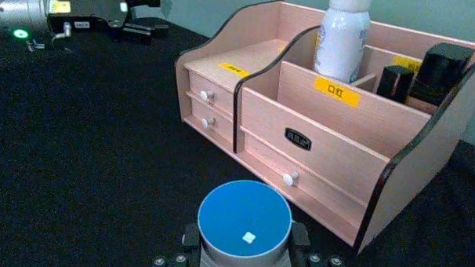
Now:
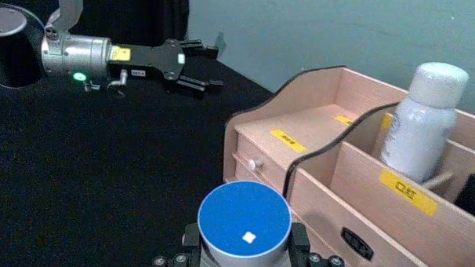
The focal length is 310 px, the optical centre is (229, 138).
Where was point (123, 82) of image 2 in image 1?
[67, 34]
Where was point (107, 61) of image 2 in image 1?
[47, 15]
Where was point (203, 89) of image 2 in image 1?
[149, 33]
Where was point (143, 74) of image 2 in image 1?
[87, 25]
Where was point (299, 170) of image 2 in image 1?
[244, 88]
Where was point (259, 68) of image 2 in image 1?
[207, 20]
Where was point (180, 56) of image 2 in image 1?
[122, 4]
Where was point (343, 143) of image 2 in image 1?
[282, 62]
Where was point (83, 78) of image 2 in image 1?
[24, 34]
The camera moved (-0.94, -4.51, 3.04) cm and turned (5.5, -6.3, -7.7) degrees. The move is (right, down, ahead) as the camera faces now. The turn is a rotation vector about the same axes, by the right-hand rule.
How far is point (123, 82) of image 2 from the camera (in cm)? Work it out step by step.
In image 1: (67, 34)
Lens distortion: small
Without the rotation = (67, 34) rotated by (-5.5, 6.3, 7.7) degrees = (124, 53)
Parallax in y = 53 - 82 = -29 px
Pixels from centre = 53 - 138 = -85 px
Depth = (focal length × move down - pixels from centre × move ahead) / parallax = (310 × (-4.51) - (-85) × 3.04) / (-29) = (-1398.1 - (-258.4)) / (-29) = -1139.7 / (-29) = 39.3 cm
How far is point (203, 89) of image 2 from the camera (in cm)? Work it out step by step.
In image 1: (149, 33)
Lens distortion: small
Without the rotation = (149, 33) rotated by (-5.5, 6.3, 7.7) degrees = (198, 60)
Parallax in y = 60 - 89 = -29 px
Pixels from centre = 60 - 138 = -78 px
Depth = (focal length × move down - pixels from centre × move ahead) / parallax = (310 × (-4.51) - (-78) × 3.04) / (-29) = (-1398.1 - (-237.12)) / (-29) = -1160.98 / (-29) = 40.0 cm
